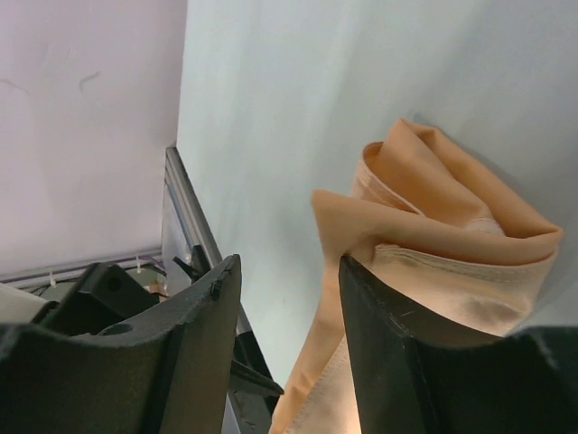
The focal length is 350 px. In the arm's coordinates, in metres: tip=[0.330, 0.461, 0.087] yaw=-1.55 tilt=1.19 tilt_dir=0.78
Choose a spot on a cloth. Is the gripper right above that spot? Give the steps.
Cloth: at (440, 212)
Going straight down, the gripper lands at: (323, 254)
Offset right in the image: about 0.033 m
Offset up in the image: about 0.019 m
Image right, in the arm's axes = (cos(yaw), sin(yaw)) = (cos(-1.55), sin(-1.55)) = (0.021, -1.000)
Image up, in the arm's axes = (-sin(yaw), cos(yaw)) = (1.000, 0.021)
Move = offset right * image right + offset up * image up = 0.033 * (0.021, -1.000) + 0.019 * (1.000, 0.021) = (0.020, -0.033) m
Goal = tip + move = (0.330, 0.461) + (0.020, -0.033) = (0.350, 0.428) m
Length of the move = sqrt(0.020^2 + (-0.033)^2) = 0.039 m
Lined up (within 0.02 m)? 0.039 >= 0.02, so no
